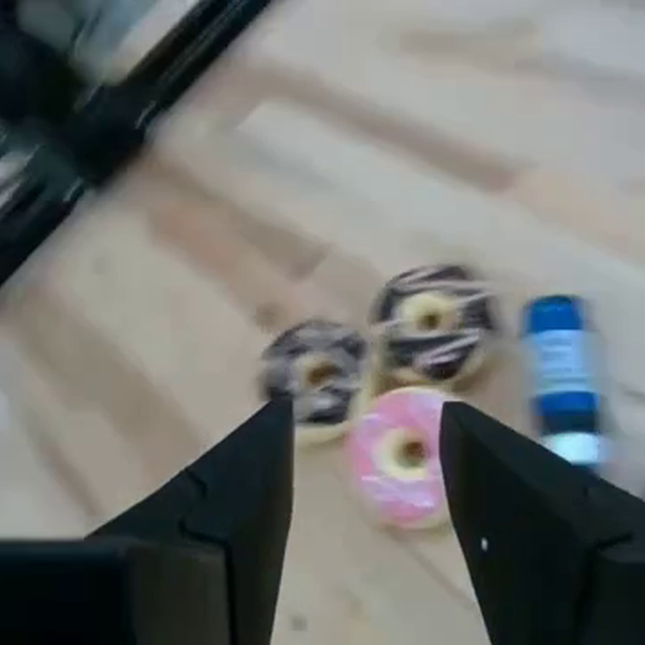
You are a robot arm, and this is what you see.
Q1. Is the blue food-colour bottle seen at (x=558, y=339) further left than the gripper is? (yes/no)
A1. No

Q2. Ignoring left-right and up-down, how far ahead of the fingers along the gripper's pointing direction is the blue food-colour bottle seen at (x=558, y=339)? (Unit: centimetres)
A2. 20.6 centimetres

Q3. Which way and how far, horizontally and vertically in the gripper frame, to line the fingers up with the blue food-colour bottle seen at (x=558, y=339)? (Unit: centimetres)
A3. Right: 12.4 centimetres, then down: 6.6 centimetres

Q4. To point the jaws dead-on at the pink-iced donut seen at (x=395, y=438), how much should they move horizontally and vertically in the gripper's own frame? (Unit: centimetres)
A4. Right: 3.6 centimetres, then down: 12.7 centimetres

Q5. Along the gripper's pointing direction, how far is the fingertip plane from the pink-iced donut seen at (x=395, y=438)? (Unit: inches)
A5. 8.0 inches

